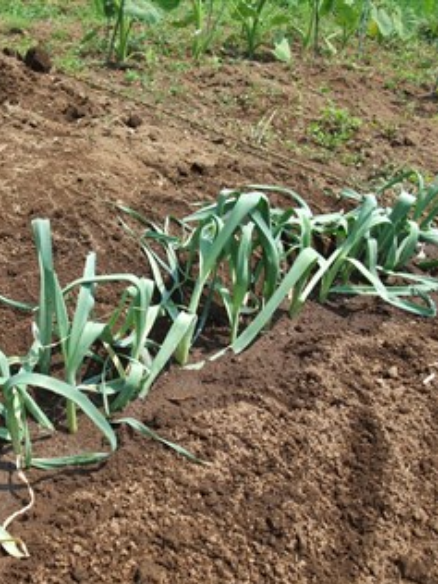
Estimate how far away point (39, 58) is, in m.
4.27
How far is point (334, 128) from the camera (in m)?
4.11
